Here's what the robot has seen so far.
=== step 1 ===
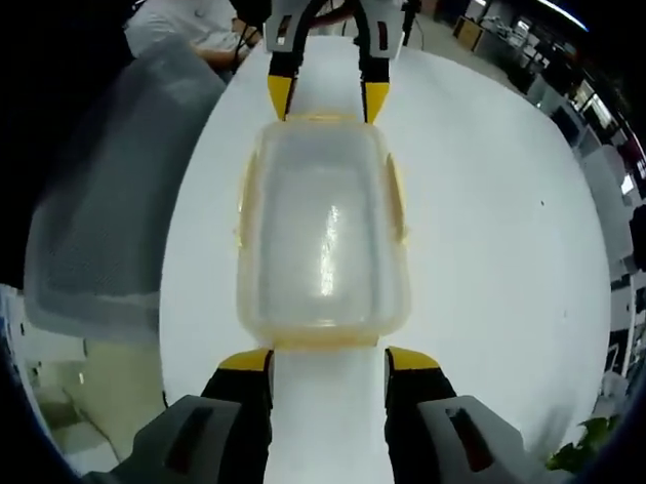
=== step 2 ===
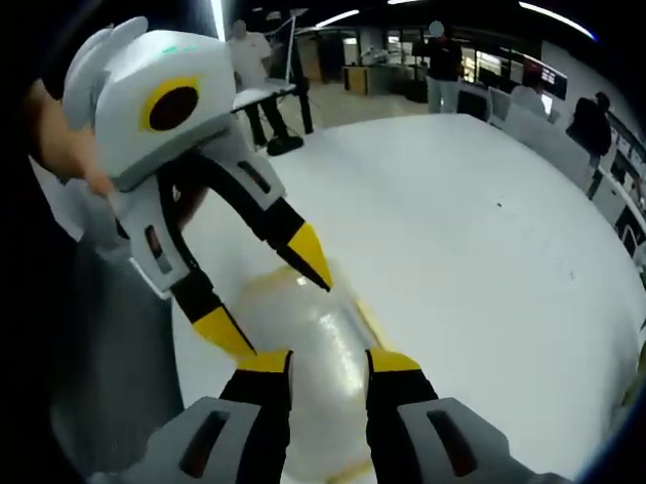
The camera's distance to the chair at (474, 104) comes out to 2216 millimeters.
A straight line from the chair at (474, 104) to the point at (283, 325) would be 3804 millimeters long.
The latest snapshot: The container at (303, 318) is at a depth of 235 millimeters.
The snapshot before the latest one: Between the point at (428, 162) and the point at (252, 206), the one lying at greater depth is the point at (428, 162).
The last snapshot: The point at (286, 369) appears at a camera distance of 80 millimeters.
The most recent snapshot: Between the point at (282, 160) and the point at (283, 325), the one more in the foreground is the point at (283, 325).
